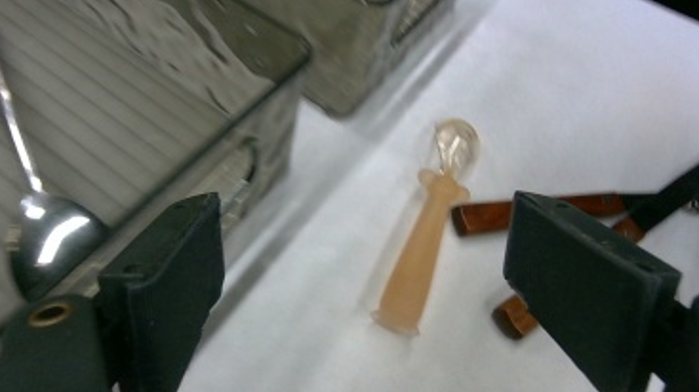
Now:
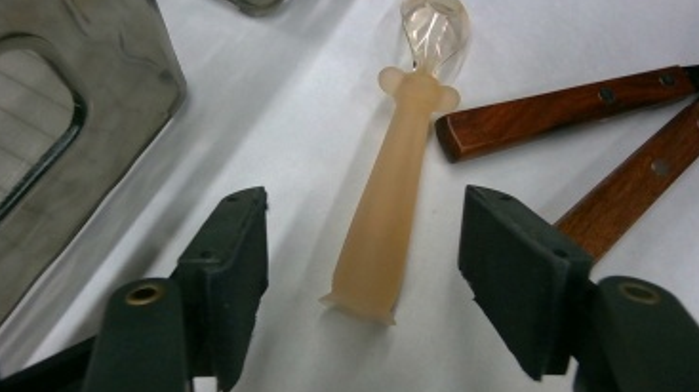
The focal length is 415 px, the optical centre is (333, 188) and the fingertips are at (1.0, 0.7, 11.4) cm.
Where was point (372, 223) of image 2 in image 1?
[408, 268]
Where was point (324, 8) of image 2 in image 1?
[382, 119]
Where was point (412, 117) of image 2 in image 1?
[438, 203]
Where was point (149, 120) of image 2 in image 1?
[269, 182]
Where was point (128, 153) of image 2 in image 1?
[252, 201]
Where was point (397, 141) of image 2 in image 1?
[427, 218]
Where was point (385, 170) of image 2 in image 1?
[418, 235]
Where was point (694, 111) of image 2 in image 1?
[623, 223]
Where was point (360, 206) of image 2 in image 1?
[401, 256]
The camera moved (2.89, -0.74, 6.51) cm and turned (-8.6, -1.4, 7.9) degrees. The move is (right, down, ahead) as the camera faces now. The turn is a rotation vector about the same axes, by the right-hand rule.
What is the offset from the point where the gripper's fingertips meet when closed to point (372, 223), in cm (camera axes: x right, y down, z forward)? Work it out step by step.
In image 1: (408, 268)
Lens distortion: small
Without the rotation = (408, 268) rotated by (8.6, 1.4, -7.9) degrees = (423, 194)
Disparity in x = 423 − 372 = 51 px
Pixels from centre = 423 − 333 = 90 px
Depth = (focal length × move right − pixels from centre × move ahead) / disparity = (415 × 2.89 − 90 × 6.51) / 51 = (1199.35 − 585.9) / 51 = 613.45 / 51 = 12.0 cm
Right of the camera = (x − centre x) × depth / focal length = (372 − 333) × 12.0 / 415 = 1.1 cm
Down from the camera = (y − centre y) × depth / focal length = (223 − 188) × 12.0 / 415 = 1.0 cm
From the fingertips = (right, down, depth) − fingertips = (1.1, 1.0, 12.0) − (1.0, 0.7, 11.4) = (0.1, 0.3, 0.6) cm
If I closed now, would that point be between the fingertips? maybe
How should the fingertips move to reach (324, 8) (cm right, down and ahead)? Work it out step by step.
In image 1: (382, 119)
Lens distortion: small
Without the rotation = (382, 119) rotated by (8.6, 1.4, -7.9) degrees = (380, 46)
Disparity in x = 380 − 324 = 56 px
Pixels from centre = 380 − 333 = 47 px
Depth = (focal length × move right − pixels from centre × move ahead) / disparity = (415 × 2.89 − 47 × 6.51) / 56 = (1199.35 − 305.97) / 56 = 893.38 / 56 = 16.0 cm
Right of the camera = (x − centre x) × depth / focal length = (324 − 333) × 16.0 / 415 = -0.3 cm
Down from the camera = (y − centre y) × depth / focal length = (8 − 188) × 16.0 / 415 = -6.9 cm
From the fingertips = (right, down, depth) − fingertips = (-0.3, -6.9, 16.0) − (1.0, 0.7, 11.4) = (-1.3, -7.6, 4.6) cm
If I closed now, would that point be between the fingertips? no
